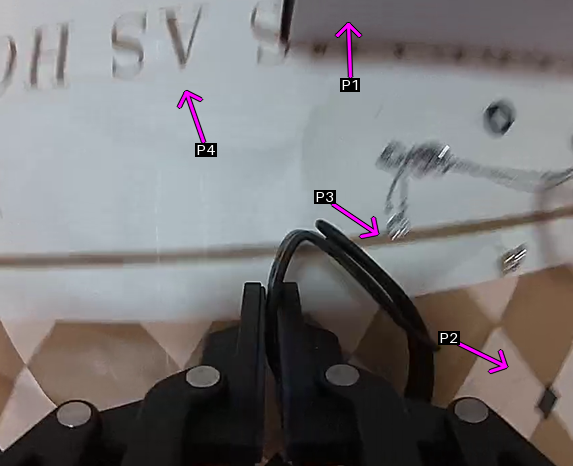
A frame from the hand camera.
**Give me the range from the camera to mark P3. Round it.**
Around 0.15 metres.

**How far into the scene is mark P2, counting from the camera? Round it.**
Around 0.15 metres.

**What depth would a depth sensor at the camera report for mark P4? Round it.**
Around 0.15 metres.

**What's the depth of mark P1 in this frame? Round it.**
Around 0.15 metres.

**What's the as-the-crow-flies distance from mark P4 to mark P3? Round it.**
Around 0.09 metres.

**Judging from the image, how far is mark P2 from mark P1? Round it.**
Around 0.15 metres.

